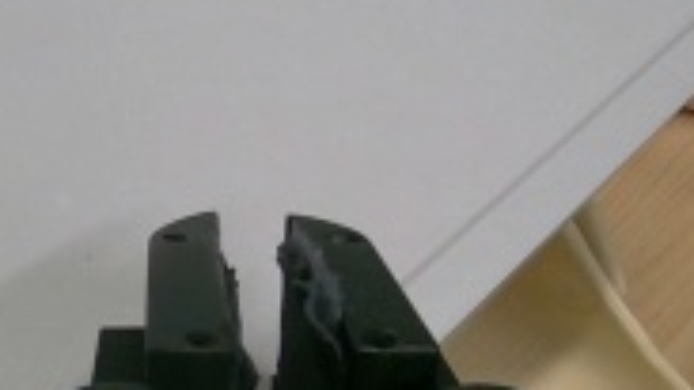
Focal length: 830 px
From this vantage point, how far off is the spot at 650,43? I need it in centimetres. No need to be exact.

approximately 18 cm

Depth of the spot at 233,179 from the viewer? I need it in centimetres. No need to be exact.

approximately 11 cm

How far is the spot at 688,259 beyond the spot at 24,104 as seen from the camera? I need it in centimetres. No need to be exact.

approximately 30 cm

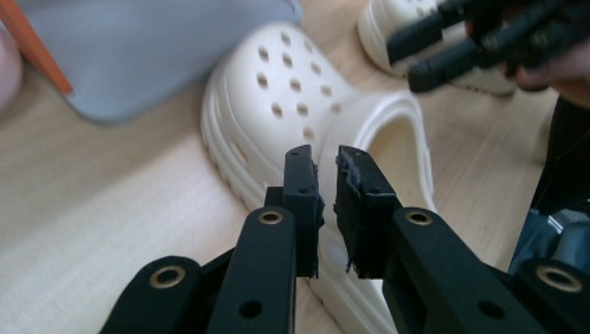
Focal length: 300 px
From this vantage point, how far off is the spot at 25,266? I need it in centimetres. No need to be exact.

approximately 17 cm

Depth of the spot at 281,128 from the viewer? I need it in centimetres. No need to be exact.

approximately 19 cm

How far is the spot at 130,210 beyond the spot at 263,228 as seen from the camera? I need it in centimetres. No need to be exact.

approximately 13 cm

